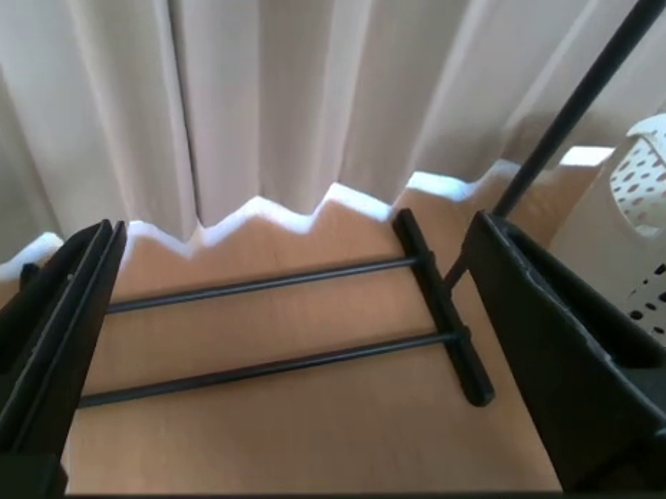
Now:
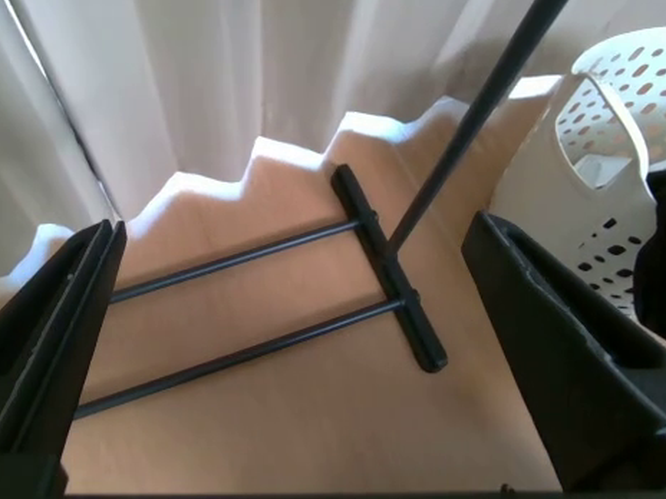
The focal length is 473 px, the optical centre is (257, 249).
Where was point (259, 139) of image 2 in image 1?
[334, 185]
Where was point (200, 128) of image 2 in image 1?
[286, 157]
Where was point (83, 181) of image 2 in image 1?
[183, 188]
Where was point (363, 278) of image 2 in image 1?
[418, 311]
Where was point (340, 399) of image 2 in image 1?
[387, 417]
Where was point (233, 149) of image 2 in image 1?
[310, 184]
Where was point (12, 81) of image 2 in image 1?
[154, 92]
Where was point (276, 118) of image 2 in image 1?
[353, 166]
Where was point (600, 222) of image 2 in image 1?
[651, 269]
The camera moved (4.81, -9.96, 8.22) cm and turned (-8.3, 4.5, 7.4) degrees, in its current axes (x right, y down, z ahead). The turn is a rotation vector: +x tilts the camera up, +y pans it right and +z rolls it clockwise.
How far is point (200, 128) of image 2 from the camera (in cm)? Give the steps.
Match in image 1: (286, 157)
Lens distortion: small
Corrected for the turn = (286, 157) rotated by (8.3, -4.5, -7.4) degrees = (232, 83)
Parallax in y = 83 − 128 = -45 px
Pixels from centre = 83 − 249 = -166 px
Depth = (focal length × move down − pixels from centre × move ahead) / parallax = (473 × (-9.96) − (-166) × 8.22) / (-45) = (-4711.08 − (-1364.52)) / (-45) = -3346.56 / (-45) = 74.4 cm
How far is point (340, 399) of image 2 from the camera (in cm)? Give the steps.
Match in image 1: (387, 417)
Lens distortion: small
Corrected for the turn = (387, 417) rotated by (8.3, -4.5, -7.4) degrees = (359, 326)
Parallax in y = 326 − 399 = -73 px
Pixels from centre = 326 − 249 = 77 px
Depth = (focal length × move down − pixels from centre × move ahead) / parallax = (473 × (-9.96) − 77 × 8.22) / (-73) = (-4711.08 − 632.94) / (-73) = -5344.02 / (-73) = 73.2 cm
